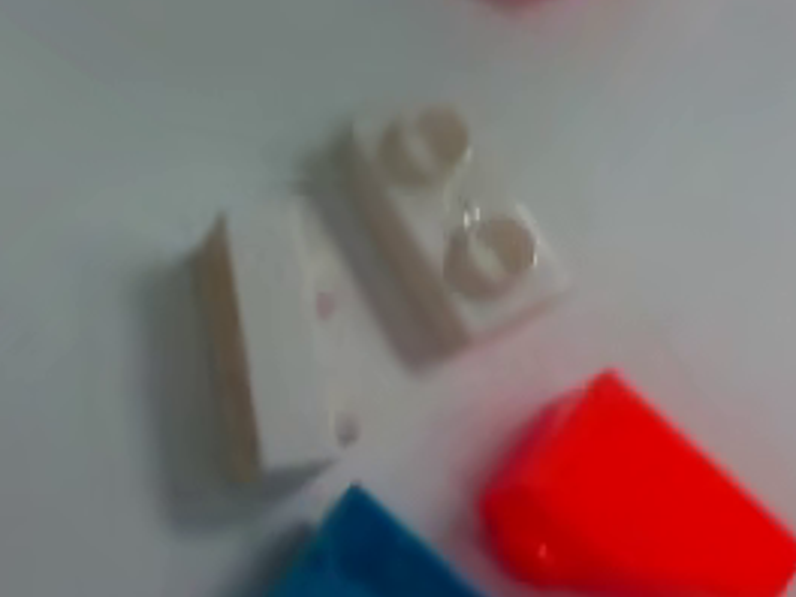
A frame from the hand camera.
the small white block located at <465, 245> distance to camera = 23.5 centimetres
